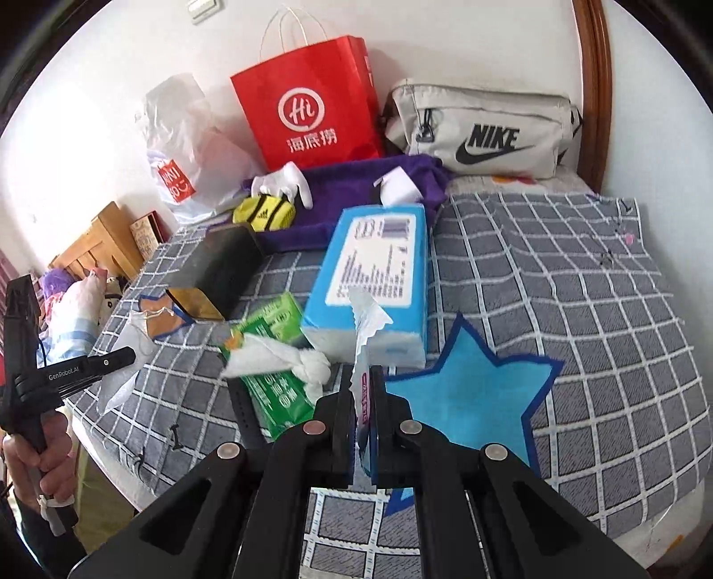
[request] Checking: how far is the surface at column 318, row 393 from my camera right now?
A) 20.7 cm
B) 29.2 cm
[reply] A) 20.7 cm
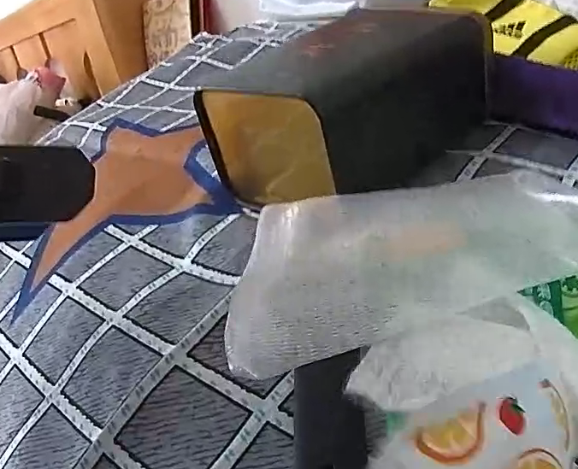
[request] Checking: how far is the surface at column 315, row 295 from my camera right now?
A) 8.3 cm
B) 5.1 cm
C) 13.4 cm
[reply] C) 13.4 cm
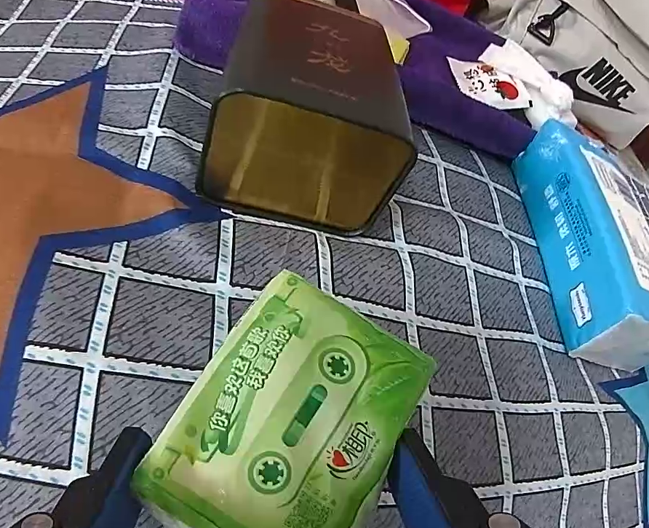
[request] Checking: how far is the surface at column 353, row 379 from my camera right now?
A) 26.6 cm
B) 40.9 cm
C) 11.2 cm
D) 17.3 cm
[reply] C) 11.2 cm
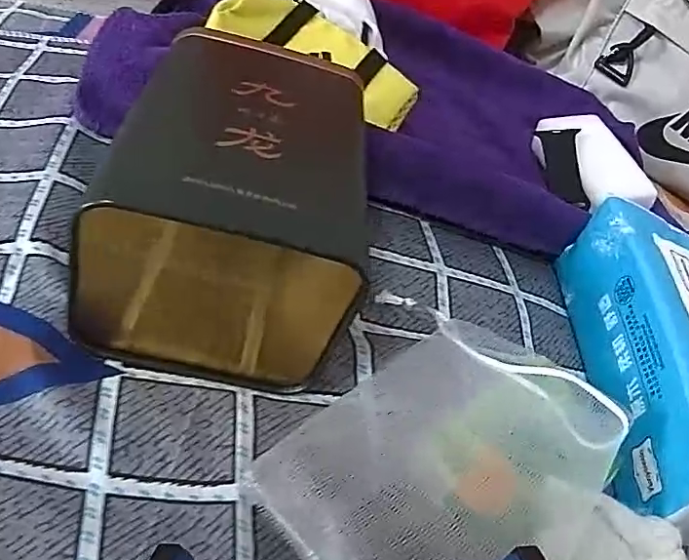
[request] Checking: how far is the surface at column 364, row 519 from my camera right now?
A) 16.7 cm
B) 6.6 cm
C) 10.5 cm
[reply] A) 16.7 cm
